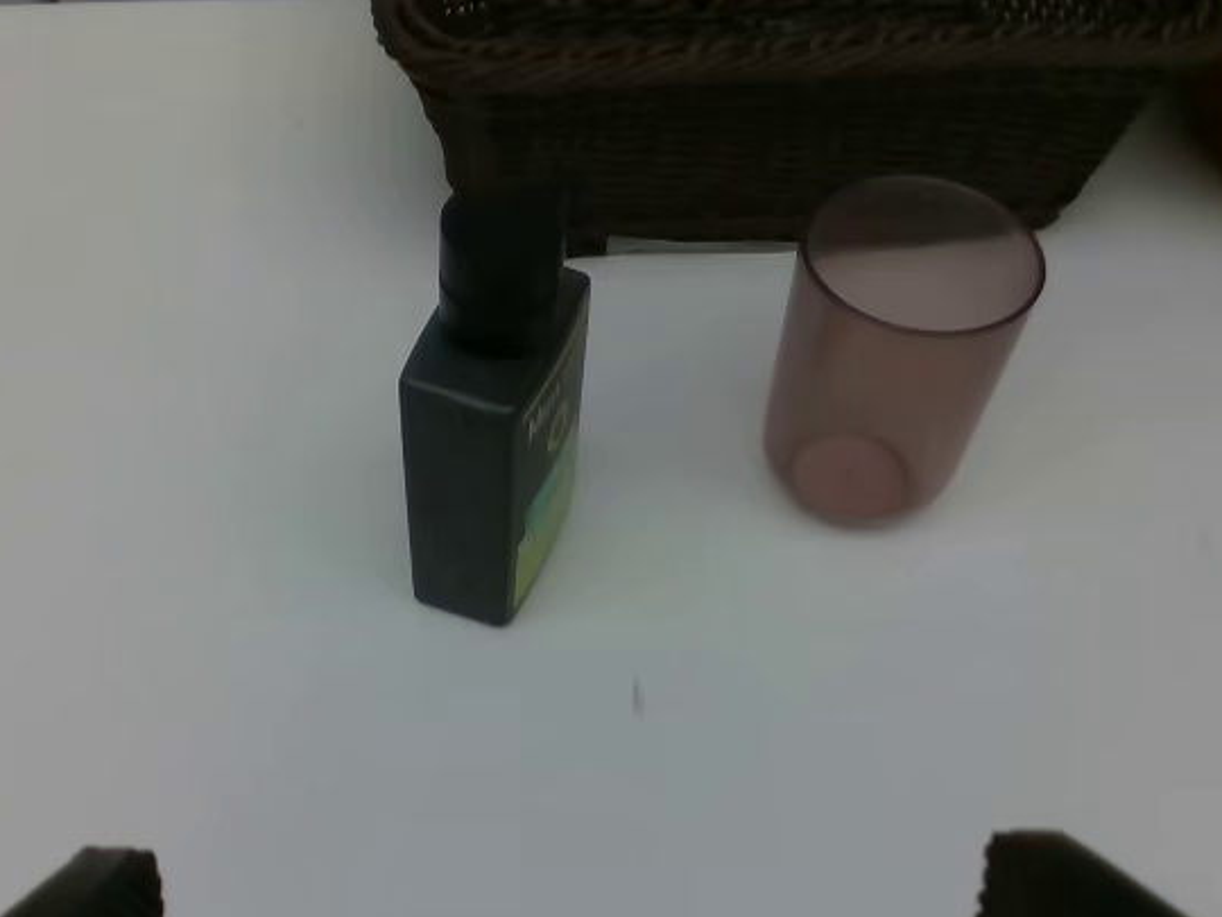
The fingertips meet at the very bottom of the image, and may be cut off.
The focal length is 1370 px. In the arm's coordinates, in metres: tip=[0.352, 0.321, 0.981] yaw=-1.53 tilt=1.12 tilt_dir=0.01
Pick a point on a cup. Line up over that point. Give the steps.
Cup: at (899, 361)
Spot straight below the gripper: below the image
Gap right in the image ≈ 0.106 m
Gap up in the image ≈ 0.229 m
Image right, in the arm's axes = (cos(yaw), sin(yaw)) = (cos(-1.53), sin(-1.53)) = (0.041, -0.999)
Image up, in the arm's axes = (-sin(yaw), cos(yaw)) = (0.999, 0.041)
Move = gap right × image right + gap up × image up = 0.106 × (0.041, -0.999) + 0.229 × (0.999, 0.041) = (0.233, -0.097) m
New position = tip + move = (0.352, 0.321) + (0.233, -0.097) = (0.585, 0.224) m
Distance to move = √(0.233² + (-0.097)²) = 0.252 m
Lined up to begin with (within 0.02 m)? 0.252 ≥ 0.02, so no
